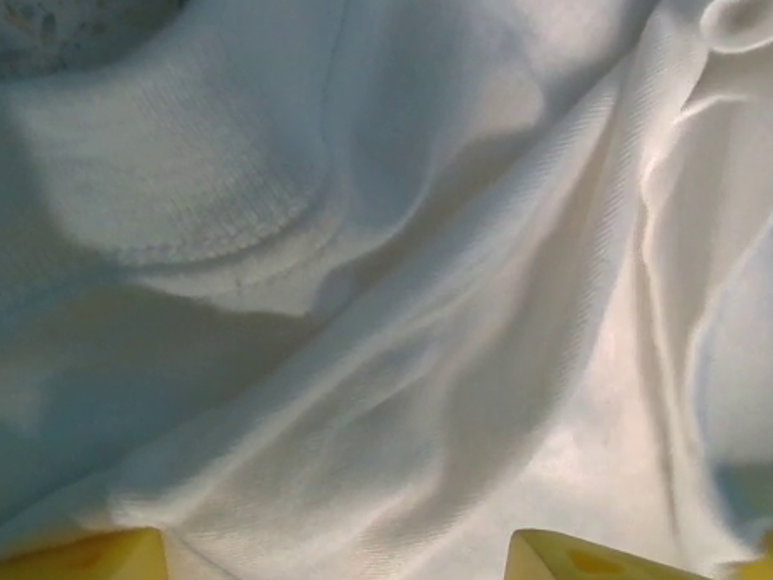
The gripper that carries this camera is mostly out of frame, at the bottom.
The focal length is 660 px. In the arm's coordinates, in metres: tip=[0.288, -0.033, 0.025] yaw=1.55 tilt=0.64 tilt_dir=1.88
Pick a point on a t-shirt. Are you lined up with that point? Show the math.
T-shirt: pixel (425, 342)
Where the gripper would land, going straight down: (304, 537)
Error right in the picture ≈ 0.025 m
Error up in the picture ≈ 0.026 m
Picture right, in the arm's axes = (cos(yaw), sin(yaw)) = (cos(1.55), sin(1.55)) = (0.021, 1.000)
Picture up, in the arm's axes = (-sin(yaw), cos(yaw)) = (-1.000, 0.021)
Move = error right × picture right + error up × picture up = 0.025 × (0.021, 1.000) + 0.026 × (-1.000, 0.021) = (-0.025, 0.026) m
Target = tip + move = (0.288, -0.033) + (-0.025, 0.026) = (0.263, -0.007) m
Length of the move = √((-0.025)² + 0.026²) = 0.036 m
Lined up (within 0.02 m)? 0.036 ≥ 0.02, so no
